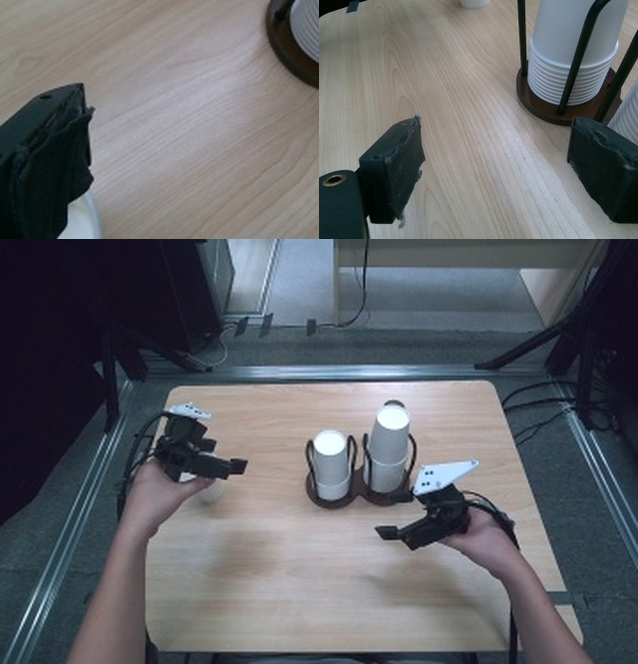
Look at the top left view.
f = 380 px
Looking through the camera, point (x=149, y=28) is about 281 millimetres away.
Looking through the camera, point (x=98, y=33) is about 278 millimetres away.
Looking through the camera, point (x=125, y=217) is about 237 millimetres away.
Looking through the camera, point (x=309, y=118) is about 259 millimetres away.
